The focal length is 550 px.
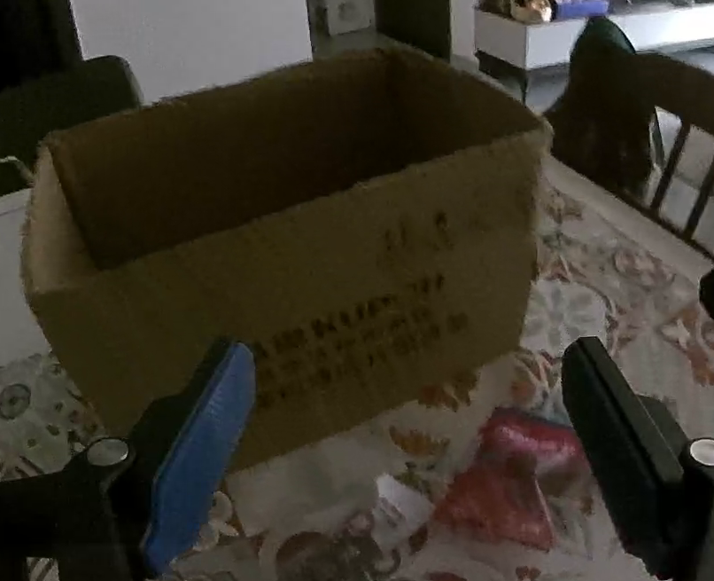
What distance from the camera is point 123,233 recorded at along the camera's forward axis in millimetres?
317

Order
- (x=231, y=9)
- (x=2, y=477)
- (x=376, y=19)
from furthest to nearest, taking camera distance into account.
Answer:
(x=376, y=19)
(x=231, y=9)
(x=2, y=477)

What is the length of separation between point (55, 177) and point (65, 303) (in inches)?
5.14

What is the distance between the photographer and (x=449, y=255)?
0.24 m

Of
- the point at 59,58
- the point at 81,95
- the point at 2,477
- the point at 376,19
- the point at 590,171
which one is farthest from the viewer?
the point at 376,19

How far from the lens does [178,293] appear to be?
19.2 centimetres

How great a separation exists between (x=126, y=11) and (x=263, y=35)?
1.219 feet

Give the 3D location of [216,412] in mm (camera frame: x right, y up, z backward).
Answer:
(-27, -24, -103)

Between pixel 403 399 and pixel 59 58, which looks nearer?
pixel 403 399

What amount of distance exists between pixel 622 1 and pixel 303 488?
9.314ft

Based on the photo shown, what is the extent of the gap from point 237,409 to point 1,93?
0.65 metres

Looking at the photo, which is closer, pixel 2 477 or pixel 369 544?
pixel 369 544

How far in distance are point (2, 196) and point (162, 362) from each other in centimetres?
52.3

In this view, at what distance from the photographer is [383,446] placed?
288mm

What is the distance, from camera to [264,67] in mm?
1345

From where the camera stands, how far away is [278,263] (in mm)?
202

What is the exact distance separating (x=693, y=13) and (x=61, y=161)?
3249 mm

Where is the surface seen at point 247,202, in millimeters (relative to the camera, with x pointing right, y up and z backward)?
(-71, 55, -343)

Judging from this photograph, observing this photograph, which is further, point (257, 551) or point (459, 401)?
point (459, 401)

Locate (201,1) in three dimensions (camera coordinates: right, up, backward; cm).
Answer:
(-40.0, 69.2, -116.8)

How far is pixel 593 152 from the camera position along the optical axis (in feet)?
2.10

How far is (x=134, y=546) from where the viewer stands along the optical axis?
69 millimetres

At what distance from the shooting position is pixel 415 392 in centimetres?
30.3
